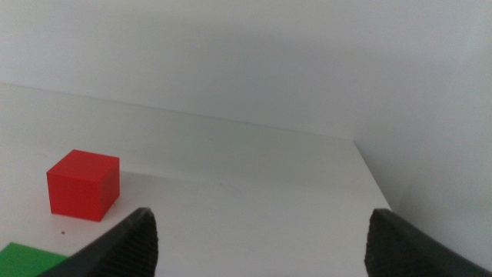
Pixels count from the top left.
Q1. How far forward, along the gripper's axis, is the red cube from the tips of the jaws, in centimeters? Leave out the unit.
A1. 20.7

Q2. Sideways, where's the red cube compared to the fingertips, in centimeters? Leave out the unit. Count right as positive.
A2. -16.8

